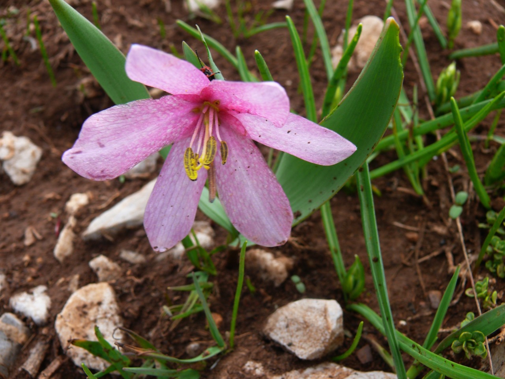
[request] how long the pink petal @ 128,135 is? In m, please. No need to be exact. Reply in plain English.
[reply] The maximum extent of the pink petal @ 128,135 is roughly 0.03 m.
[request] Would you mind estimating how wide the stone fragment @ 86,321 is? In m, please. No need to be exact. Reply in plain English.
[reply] The real-world width of the stone fragment @ 86,321 is close to 0.02 m.
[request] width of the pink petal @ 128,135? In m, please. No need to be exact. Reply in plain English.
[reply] The pink petal @ 128,135 is roughly 0.01 m across.
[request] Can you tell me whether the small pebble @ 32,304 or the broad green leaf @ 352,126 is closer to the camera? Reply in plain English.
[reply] Comparing how far the small pebble @ 32,304 and the broad green leaf @ 352,126 are from the camera, the nearer is the broad green leaf.
